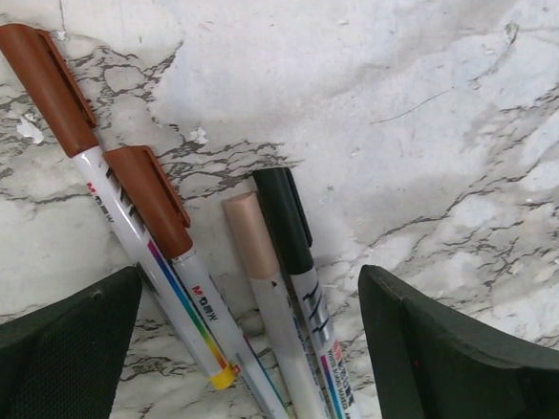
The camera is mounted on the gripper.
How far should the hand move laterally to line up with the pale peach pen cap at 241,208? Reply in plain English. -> To line the gripper up with the pale peach pen cap at 241,208, it needs to move 3 mm to the left.
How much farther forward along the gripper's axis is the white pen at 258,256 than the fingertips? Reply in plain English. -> The approach-axis offset between the TCP and the white pen at 258,256 is 7 mm.
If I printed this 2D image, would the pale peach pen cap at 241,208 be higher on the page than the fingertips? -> Yes.
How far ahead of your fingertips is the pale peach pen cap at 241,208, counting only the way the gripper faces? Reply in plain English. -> Along the tool axis, the pale peach pen cap at 241,208 sits beyond the tool tip by 18 mm.
